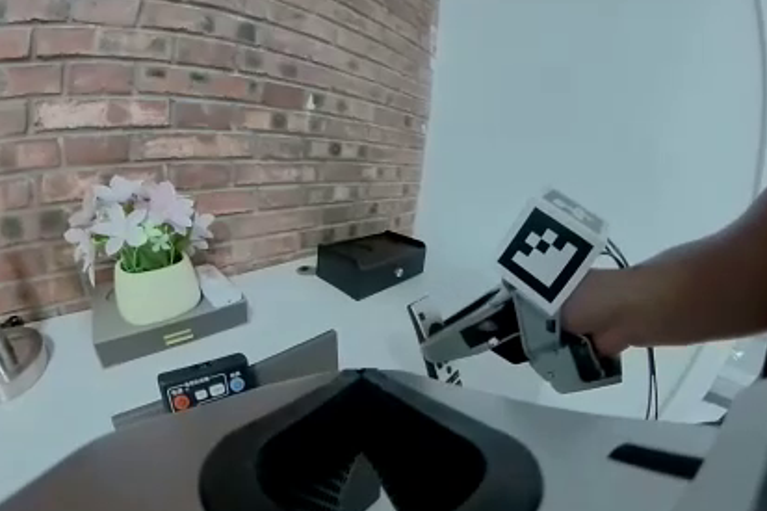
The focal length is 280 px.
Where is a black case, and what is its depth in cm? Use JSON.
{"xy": [366, 266], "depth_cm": 56.0}
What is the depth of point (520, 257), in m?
0.191
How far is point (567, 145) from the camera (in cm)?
69.7
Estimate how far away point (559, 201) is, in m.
0.192
